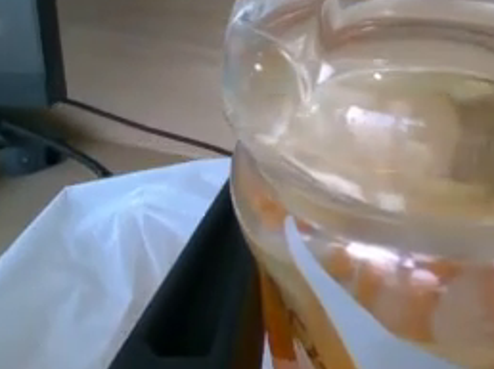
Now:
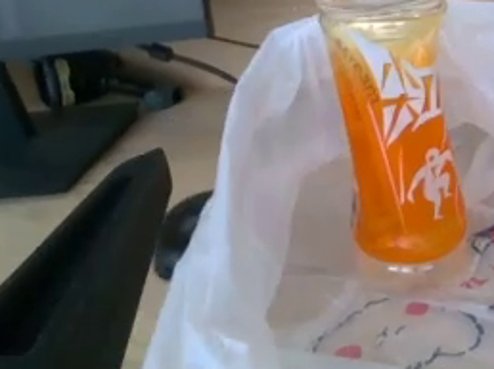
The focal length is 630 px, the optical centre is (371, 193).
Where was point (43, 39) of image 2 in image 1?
out of view
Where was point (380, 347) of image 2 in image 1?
out of view
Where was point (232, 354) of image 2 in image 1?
out of view
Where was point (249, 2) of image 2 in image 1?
[163, 36]
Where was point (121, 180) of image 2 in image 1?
on the gripper
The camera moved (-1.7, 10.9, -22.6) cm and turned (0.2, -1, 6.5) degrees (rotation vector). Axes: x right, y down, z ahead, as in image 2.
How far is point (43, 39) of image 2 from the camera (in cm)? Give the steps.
Same point in image 1: out of view, so can't triangulate
Depth by eye ≈ 54.8 cm
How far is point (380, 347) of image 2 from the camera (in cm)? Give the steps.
Same point in image 1: out of view, so can't triangulate
Depth by eye ≈ 33.0 cm
